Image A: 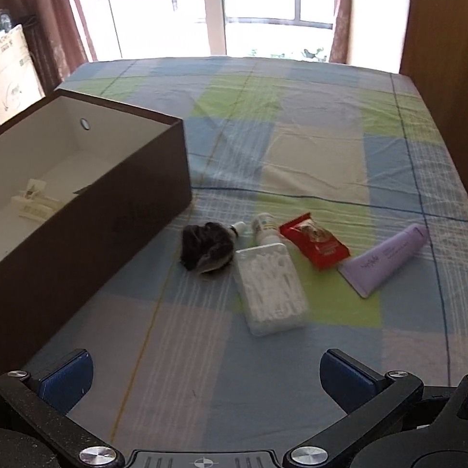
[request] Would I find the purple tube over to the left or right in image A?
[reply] Right
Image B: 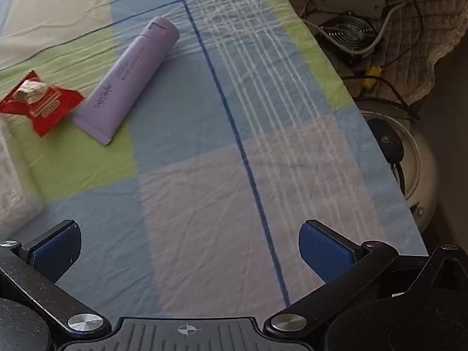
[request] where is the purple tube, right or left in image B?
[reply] Left
